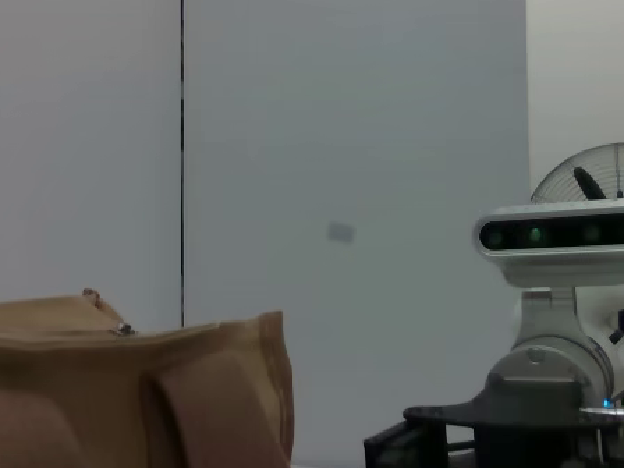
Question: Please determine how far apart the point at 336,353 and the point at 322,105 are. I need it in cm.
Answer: about 27.6 cm

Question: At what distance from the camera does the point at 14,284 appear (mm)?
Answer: about 744 mm

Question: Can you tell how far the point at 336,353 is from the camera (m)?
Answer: about 0.948 m

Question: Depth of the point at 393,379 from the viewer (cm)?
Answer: about 92.3 cm

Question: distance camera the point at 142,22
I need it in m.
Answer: about 0.933 m

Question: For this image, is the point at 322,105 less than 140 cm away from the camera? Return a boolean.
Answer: true

